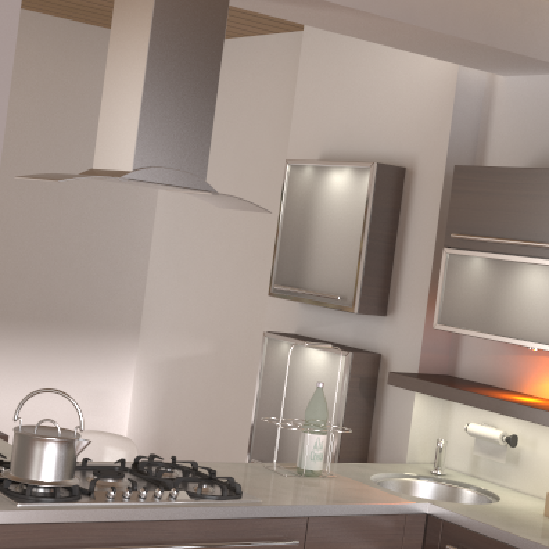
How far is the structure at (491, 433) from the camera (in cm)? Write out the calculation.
Opposite edges: (464, 426), (518, 441)
Physical size ≈ 20.4 cm
Size in pixels = √((518 − 464)² + (441 − 426)²) = 56 px
Focal length ≈ 1230 px
Distance from the camera = focal length × physical size / size in pixels = 1230 × 20.4 / 56 = 448.1 cm
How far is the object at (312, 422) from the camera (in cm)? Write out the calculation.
Opposite edges: (319, 381), (309, 475)
Physical size ≈ 32.4 cm
Size in pixels = √((319 − 309)² + (475 − 381)²) = 95 px
Distance from the camera = focal length × physical size / size in pixels = 1230 × 32.4 / 95 = 419.5 cm
